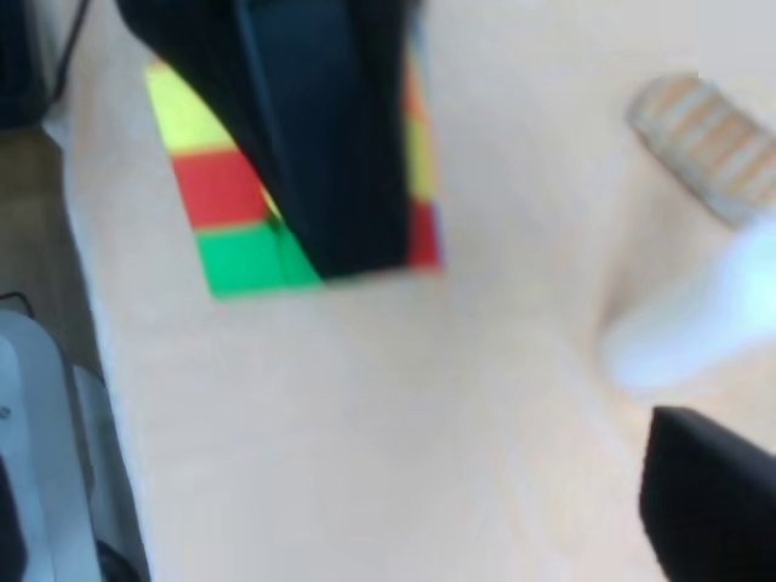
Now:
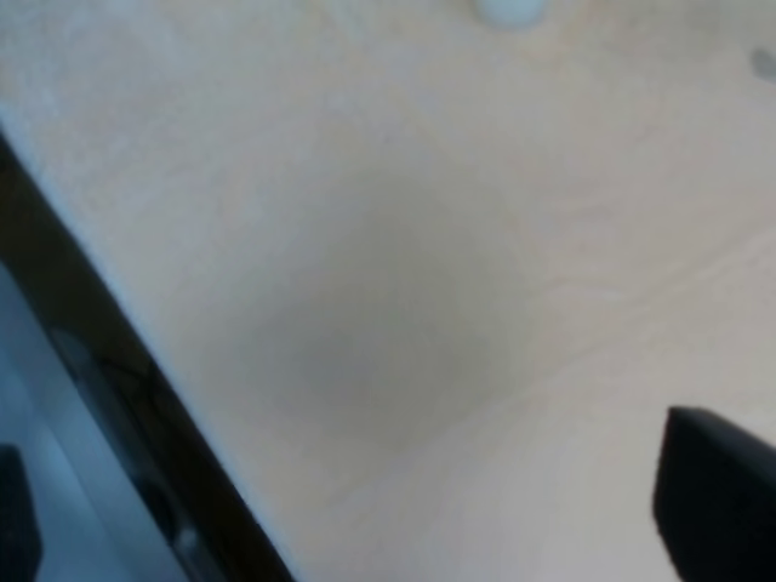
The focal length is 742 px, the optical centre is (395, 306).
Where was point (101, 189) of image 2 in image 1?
[177, 445]
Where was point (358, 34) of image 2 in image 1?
[476, 343]
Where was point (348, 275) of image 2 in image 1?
out of view
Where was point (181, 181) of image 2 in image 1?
[255, 460]
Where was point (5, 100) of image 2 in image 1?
[115, 309]
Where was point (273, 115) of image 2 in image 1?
[366, 412]
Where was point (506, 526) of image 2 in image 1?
out of view
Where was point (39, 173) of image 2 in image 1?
[124, 406]
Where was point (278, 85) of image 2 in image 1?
[381, 378]
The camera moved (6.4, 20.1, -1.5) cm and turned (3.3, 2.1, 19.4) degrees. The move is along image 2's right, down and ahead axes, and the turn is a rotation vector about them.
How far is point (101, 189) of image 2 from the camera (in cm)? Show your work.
Same point in image 1: (177, 445)
Lens distortion: small
Without the rotation = (177, 445) rotated by (-3.3, -2.1, -19.4) degrees = (212, 562)
Disparity in y = 562 - 189 = 373 px
Pixels from centre = 562 - 306 = 256 px
Depth = (focal length * move down - pixels from centre * move ahead) / disparity = (742 * 20.1 - 256 * (-1.5)) / 373 = (14914.2 - (-384)) / 373 = 15298.2 / 373 = 41.0 cm
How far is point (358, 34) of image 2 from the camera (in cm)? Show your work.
Same point in image 1: (476, 343)
Lens distortion: small
Without the rotation = (476, 343) rotated by (-3.3, -2.1, -19.4) degrees = (464, 360)
Disparity in y = 360 - 34 = 326 px
Pixels from centre = 360 - 306 = 54 px
Depth = (focal length * move down - pixels from centre * move ahead) / disparity = (742 * 20.1 - 54 * (-1.5)) / 326 = (14914.2 - (-81)) / 326 = 14995.2 / 326 = 46.0 cm
